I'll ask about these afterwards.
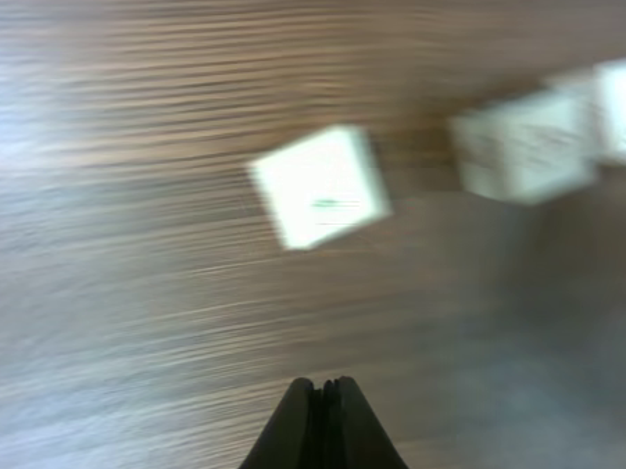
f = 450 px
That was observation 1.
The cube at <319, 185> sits 6 in from the camera.
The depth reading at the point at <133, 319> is 6 in.
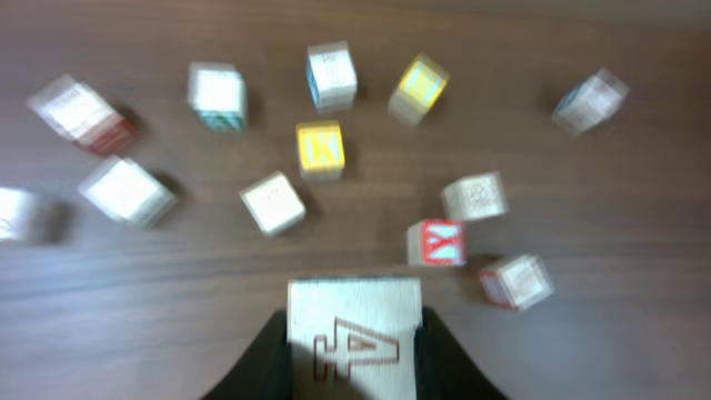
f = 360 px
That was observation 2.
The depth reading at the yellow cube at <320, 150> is 10 in.
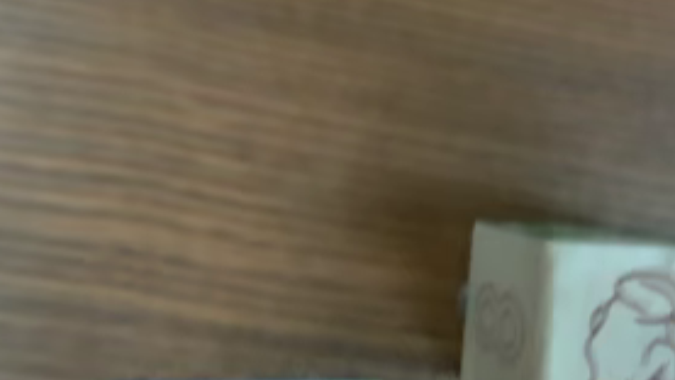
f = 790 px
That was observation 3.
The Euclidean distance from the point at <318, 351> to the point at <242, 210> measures 1 in.
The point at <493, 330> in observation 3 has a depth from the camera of 5 in.
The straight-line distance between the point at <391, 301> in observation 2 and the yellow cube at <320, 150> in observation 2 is 7 in.
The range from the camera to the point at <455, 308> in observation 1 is 7 in.
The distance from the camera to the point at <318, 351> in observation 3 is 6 in.
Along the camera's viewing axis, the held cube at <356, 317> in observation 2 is 3 in out.
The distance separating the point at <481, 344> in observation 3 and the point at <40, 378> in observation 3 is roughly 3 in.
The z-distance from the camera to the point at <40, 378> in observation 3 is 5 in.
